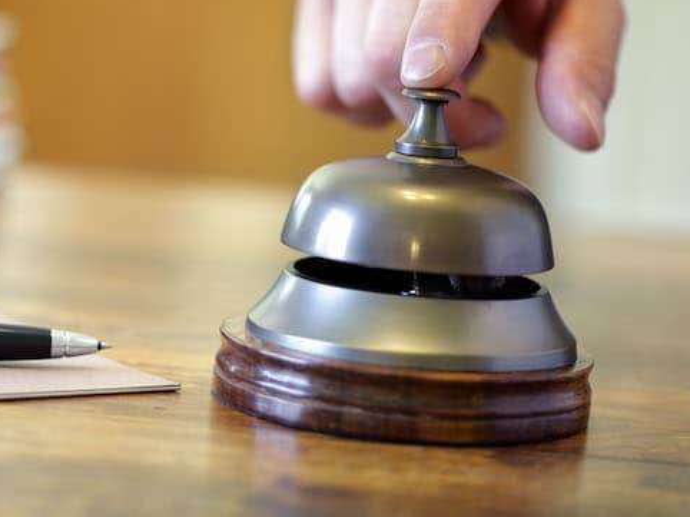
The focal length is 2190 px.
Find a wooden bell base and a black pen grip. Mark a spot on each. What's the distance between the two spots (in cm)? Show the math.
Wooden bell base: at (398, 397), depth ≈ 63.8 cm
Black pen grip: at (9, 341), depth ≈ 69.0 cm
Gap in the image plane ≈ 12.0 cm
Depth gap = 69.0 - 63.8 = 5.2 cm
Distance = √(gap in the image plane² + depth gap²) = √(12.0² + 5.2²) = 13.1 cm
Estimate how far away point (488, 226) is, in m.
0.658
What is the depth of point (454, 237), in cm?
65.2
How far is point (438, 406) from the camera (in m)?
0.640
